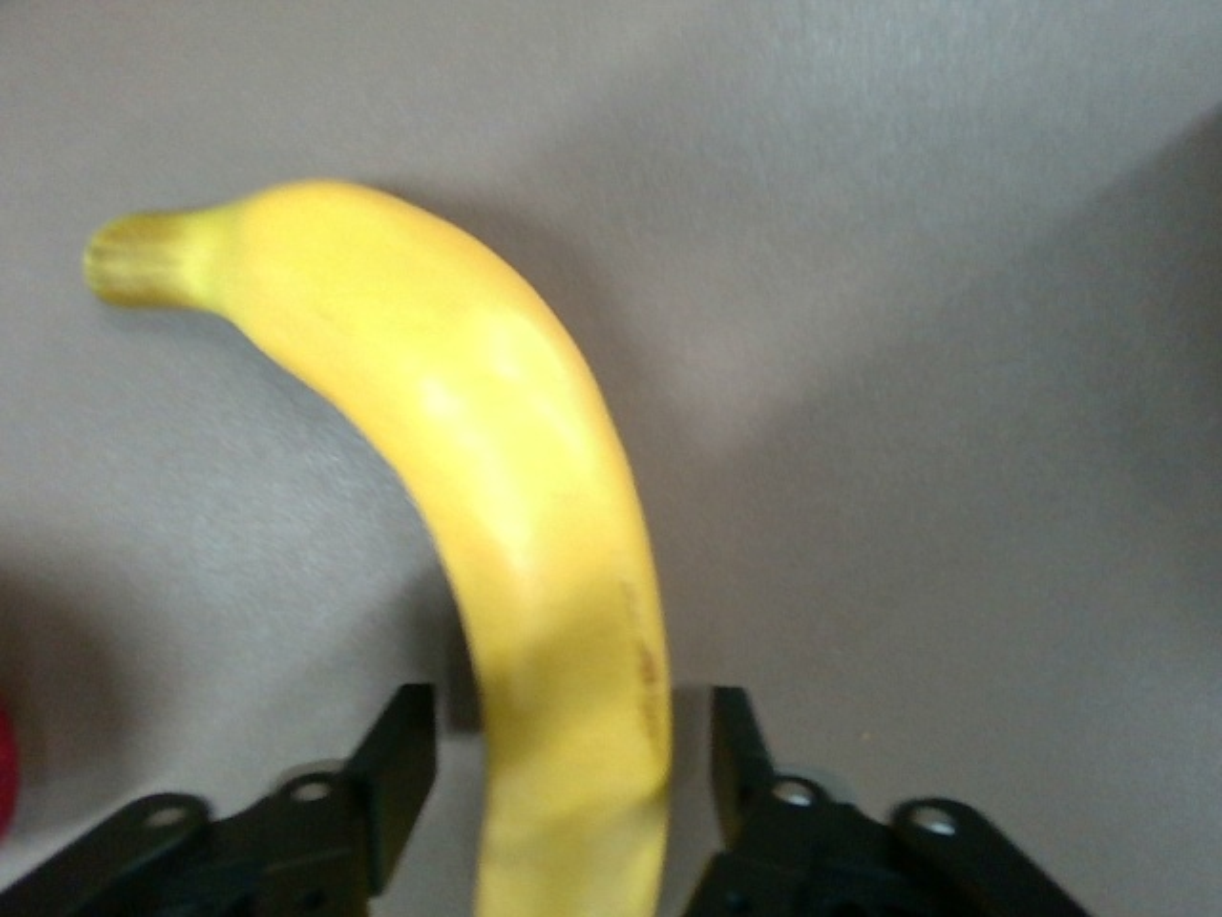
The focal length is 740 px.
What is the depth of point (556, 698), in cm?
12.3
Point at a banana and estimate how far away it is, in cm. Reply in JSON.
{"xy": [371, 297], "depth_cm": 11.6}
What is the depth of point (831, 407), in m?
0.15
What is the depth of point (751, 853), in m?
0.09
